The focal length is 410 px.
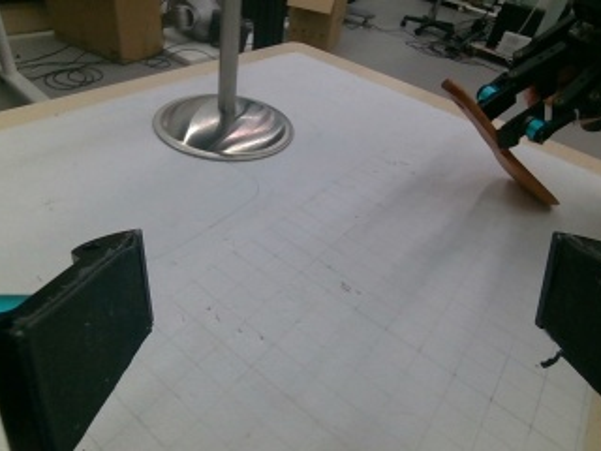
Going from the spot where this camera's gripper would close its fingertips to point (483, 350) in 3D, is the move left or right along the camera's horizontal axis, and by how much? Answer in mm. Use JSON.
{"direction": "right", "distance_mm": 111}

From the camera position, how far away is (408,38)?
3358mm

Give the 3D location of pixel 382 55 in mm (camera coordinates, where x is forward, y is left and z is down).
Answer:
(2897, -582, -1213)

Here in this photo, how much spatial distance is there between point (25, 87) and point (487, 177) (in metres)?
1.856

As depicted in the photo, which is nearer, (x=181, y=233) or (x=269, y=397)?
(x=269, y=397)

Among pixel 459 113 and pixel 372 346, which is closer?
pixel 372 346

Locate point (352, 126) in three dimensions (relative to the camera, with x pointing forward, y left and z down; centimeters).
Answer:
(49.2, -6.2, -11.9)

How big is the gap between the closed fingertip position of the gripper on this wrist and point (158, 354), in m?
0.162

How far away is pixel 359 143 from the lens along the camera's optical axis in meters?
0.464

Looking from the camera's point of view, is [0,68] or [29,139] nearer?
[29,139]

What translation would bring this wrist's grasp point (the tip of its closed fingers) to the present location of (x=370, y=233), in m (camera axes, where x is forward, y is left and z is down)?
(0.229, -0.049, 0.000)

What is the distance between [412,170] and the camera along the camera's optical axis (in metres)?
0.434

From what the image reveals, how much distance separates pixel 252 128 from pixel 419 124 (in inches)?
8.97

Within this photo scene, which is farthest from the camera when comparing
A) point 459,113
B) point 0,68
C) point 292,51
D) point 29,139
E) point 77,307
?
point 0,68

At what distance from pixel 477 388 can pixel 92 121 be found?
417mm

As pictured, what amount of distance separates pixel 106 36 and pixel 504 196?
2.237m

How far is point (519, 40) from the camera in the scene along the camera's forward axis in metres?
3.037

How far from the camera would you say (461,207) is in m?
0.393

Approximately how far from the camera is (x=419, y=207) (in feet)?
1.255

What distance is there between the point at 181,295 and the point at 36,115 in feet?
0.932

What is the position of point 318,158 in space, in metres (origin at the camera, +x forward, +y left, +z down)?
(0.423, -0.018, -0.069)

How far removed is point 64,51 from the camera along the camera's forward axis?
213.0 centimetres

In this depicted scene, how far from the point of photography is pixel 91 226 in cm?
30.1

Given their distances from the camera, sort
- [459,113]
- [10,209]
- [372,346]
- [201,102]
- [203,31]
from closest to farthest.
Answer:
[372,346], [10,209], [201,102], [459,113], [203,31]

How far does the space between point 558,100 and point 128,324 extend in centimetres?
34.0

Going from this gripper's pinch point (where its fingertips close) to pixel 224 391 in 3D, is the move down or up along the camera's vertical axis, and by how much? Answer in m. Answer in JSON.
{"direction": "down", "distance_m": 0.083}

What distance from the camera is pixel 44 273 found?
262mm
